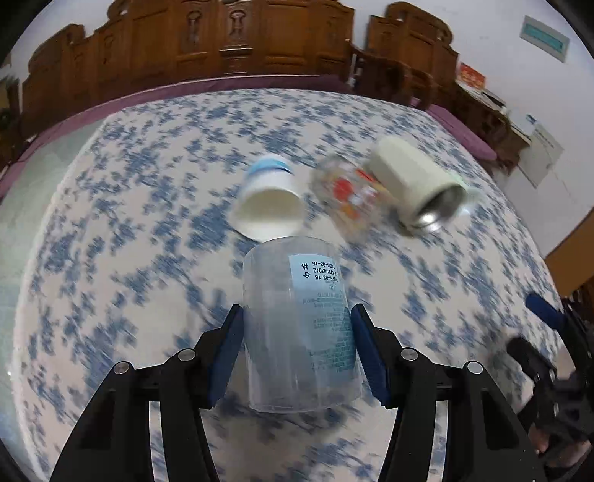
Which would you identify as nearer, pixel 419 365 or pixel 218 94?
pixel 419 365

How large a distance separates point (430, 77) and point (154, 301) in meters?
1.017

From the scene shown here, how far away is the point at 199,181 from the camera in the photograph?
28.8 cm

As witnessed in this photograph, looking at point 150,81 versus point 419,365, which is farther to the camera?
point 150,81

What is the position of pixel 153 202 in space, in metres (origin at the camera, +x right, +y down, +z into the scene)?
(-0.185, -0.051, 0.260)

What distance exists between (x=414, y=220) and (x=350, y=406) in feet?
0.746

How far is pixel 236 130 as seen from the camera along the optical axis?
37.6 cm

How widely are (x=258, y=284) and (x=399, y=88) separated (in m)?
0.866

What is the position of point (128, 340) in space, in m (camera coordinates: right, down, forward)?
(-0.158, 0.090, 0.163)

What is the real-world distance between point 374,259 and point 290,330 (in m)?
0.179

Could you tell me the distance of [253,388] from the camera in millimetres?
99

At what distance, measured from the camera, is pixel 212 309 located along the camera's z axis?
196mm

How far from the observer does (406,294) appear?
0.230 metres

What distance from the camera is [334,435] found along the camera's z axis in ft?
0.470

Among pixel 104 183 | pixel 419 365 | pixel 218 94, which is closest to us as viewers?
pixel 419 365

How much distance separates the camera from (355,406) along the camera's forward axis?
160mm

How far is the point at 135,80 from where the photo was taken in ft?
2.540

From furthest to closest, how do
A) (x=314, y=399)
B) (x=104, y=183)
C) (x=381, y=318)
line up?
(x=104, y=183) > (x=381, y=318) > (x=314, y=399)

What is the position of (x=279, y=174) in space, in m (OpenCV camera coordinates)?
(-0.017, -0.065, 0.222)

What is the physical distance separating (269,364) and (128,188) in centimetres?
31.9

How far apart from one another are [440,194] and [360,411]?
11.08 inches

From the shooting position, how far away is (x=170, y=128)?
37.0cm

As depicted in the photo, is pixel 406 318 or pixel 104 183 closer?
pixel 406 318
